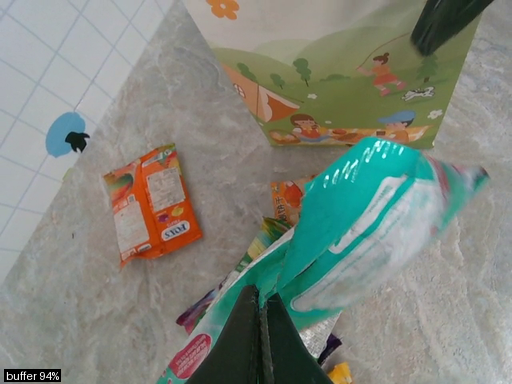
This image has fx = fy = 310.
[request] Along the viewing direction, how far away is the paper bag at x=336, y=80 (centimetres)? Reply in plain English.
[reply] The camera is 26.8 cm from the paper bag at x=336, y=80.
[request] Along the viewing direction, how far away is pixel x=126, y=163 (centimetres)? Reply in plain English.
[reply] Around 53.9 cm.
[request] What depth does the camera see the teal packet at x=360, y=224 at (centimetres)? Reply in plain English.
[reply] Close to 9.0 cm.
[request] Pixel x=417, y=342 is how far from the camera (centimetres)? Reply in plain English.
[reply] About 32.1 cm from the camera.
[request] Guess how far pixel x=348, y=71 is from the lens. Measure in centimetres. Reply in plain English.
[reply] Depth: 25.3 cm.
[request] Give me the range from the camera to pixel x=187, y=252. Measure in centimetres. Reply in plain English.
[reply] Around 44.5 cm.
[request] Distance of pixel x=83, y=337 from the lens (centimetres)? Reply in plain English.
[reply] Looks like 46.3 cm.
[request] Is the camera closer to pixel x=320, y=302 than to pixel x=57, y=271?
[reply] Yes
